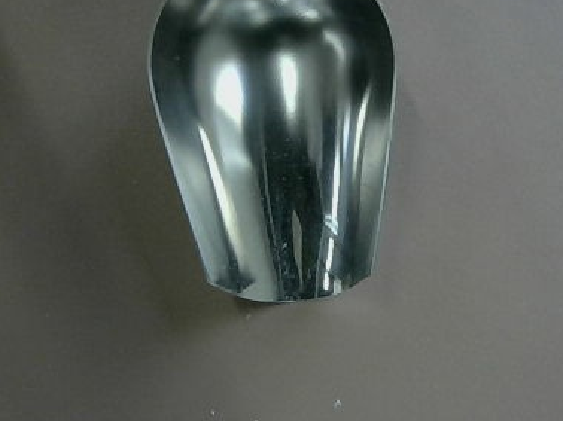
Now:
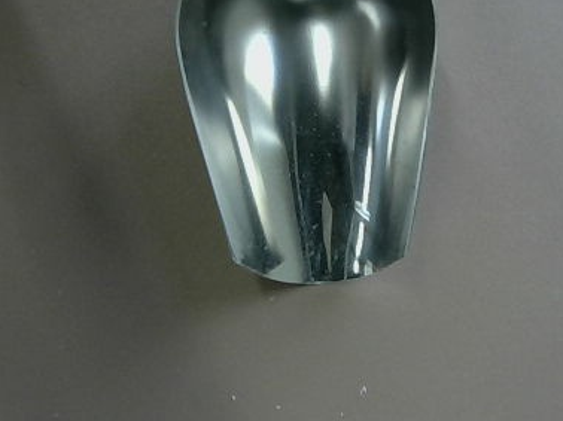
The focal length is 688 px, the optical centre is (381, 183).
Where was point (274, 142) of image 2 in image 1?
[247, 166]
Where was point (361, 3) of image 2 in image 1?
[326, 34]
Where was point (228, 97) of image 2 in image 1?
[200, 126]
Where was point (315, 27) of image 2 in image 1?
[282, 57]
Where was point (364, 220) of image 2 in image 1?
[333, 236]
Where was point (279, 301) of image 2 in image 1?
[254, 319]
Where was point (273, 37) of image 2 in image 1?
[242, 68]
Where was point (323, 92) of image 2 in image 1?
[291, 119]
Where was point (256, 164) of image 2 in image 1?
[228, 189]
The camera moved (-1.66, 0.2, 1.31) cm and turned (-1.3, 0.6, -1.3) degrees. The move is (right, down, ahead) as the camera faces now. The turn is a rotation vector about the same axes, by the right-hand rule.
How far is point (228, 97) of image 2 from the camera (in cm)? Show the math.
In image 1: (200, 126)
Lens distortion: small
With the camera's turn undone = (200, 126) rotated by (1.3, -0.6, 1.3) degrees = (193, 106)
Parallax in x = 193 - 228 = -35 px
Pixels from centre = 193 - 381 = -188 px
Depth = (focal length * move right - pixels from centre * move ahead) / parallax = (688 * (-1.66) - (-188) * 1.31) / (-35) = (-1142.08 - (-246.28)) / (-35) = -895.8 / (-35) = 25.6 cm
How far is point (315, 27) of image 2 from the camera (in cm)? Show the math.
In image 1: (282, 57)
Lens distortion: small
With the camera's turn undone = (282, 57) rotated by (1.3, -0.6, 1.3) degrees = (277, 38)
Parallax in x = 277 - 315 = -38 px
Pixels from centre = 277 - 381 = -104 px
Depth = (focal length * move right - pixels from centre * move ahead) / parallax = (688 * (-1.66) - (-104) * 1.31) / (-38) = (-1142.08 - (-136.24)) / (-38) = -1005.84 / (-38) = 26.5 cm
